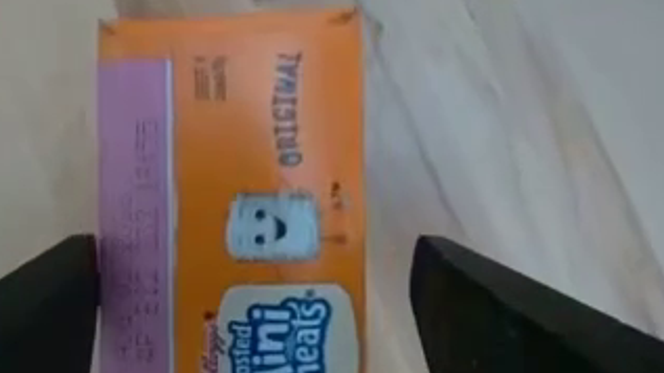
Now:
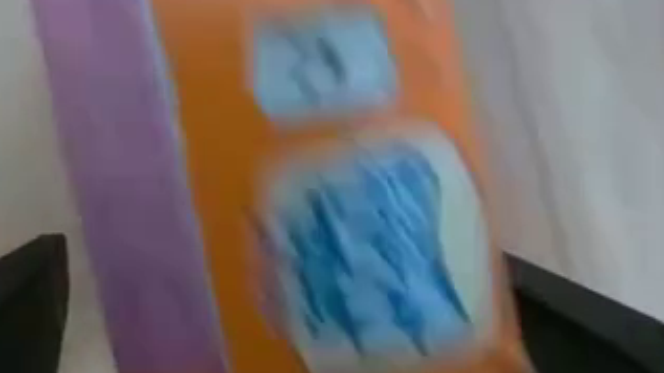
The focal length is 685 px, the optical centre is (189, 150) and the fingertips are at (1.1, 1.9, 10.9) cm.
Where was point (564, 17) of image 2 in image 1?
[440, 67]
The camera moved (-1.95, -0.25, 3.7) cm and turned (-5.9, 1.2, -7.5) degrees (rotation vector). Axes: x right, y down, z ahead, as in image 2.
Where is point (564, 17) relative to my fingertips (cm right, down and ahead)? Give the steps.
Match in image 1: (440, 67)
Lens distortion: small
With the camera's turn undone = (440, 67) rotated by (5.9, -1.2, 7.5) degrees = (441, 29)
Parallax in x = 441 - 564 = -123 px
Pixels from centre = 441 - 189 = 252 px
Depth = (focal length · move right - pixels from centre · move ahead) / parallax = (685 · (-1.95) - 252 · 3.7) / (-123) = (-1335.75 - 932.4) / (-123) = -2268.15 / (-123) = 18.4 cm
Right of the camera = (x - centre x) · depth / focal length = (564 - 189) · 18.4 / 685 = 10.1 cm
Down from the camera = (y - centre y) · depth / focal length = (17 - 150) · 18.4 / 685 = -3.6 cm
Offset = (right, down, depth) - fingertips = (10.1, -3.6, 18.4) - (1.1, 1.9, 10.9) = (9.0, -5.5, 7.5) cm
Between the fingers? no
